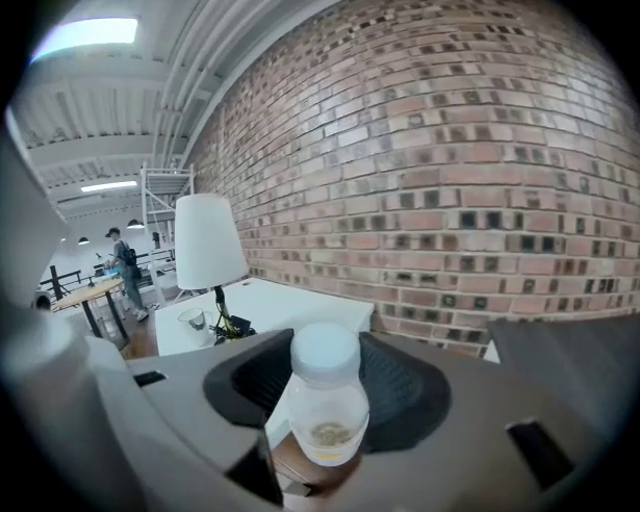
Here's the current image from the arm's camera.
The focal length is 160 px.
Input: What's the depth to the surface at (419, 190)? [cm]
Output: 37.9 centimetres
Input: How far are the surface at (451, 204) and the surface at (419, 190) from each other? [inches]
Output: 3.7 inches
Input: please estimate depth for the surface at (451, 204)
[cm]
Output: 33.7 centimetres
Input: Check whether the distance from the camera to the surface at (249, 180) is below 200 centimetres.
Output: yep
